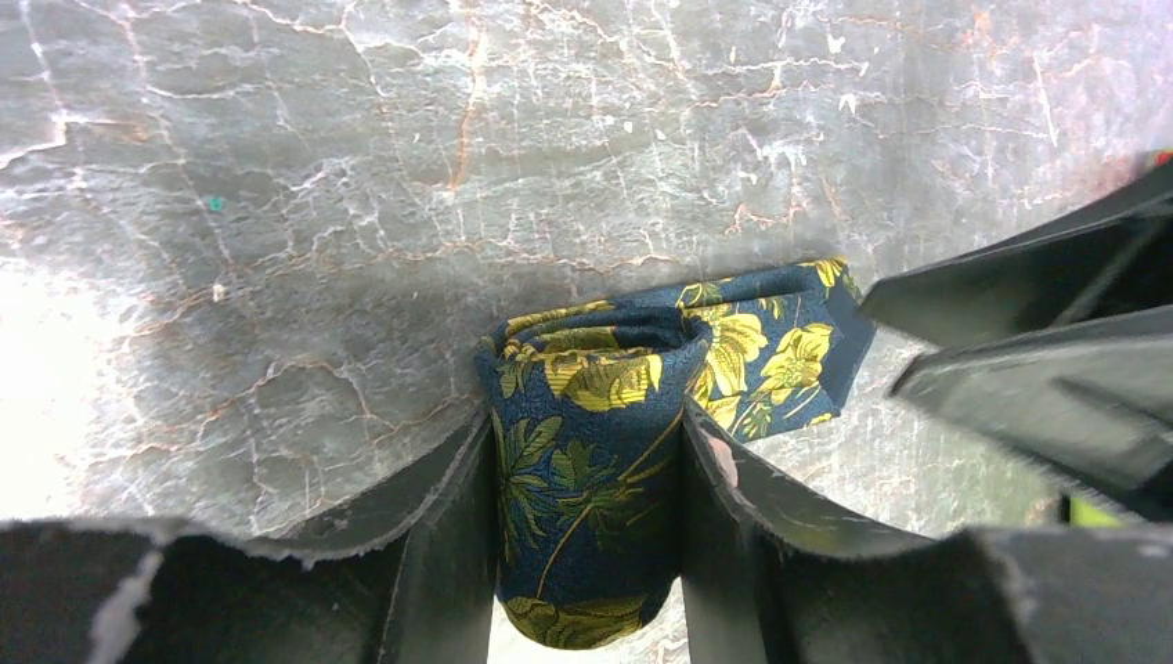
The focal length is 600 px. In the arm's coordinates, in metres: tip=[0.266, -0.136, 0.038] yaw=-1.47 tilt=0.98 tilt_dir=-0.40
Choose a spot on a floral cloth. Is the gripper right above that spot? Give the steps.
Floral cloth: at (747, 342)
Where the gripper would land: (527, 392)
Gap right in the picture: about 0.080 m
Gap up in the picture: about 0.011 m
Picture right, in the arm's axes = (cos(yaw), sin(yaw)) = (cos(-1.47), sin(-1.47)) = (0.101, -0.995)
Picture up, in the arm's axes = (-sin(yaw), cos(yaw)) = (0.995, 0.101)
Move = gap right * picture right + gap up * picture up = 0.080 * (0.101, -0.995) + 0.011 * (0.995, 0.101) = (0.019, -0.078) m
Goal = tip + move = (0.266, -0.136) + (0.019, -0.078) = (0.285, -0.214) m
Length of the move = sqrt(0.019^2 + (-0.078)^2) = 0.080 m
Lined up (within 0.02 m)? 0.080 >= 0.02, so no
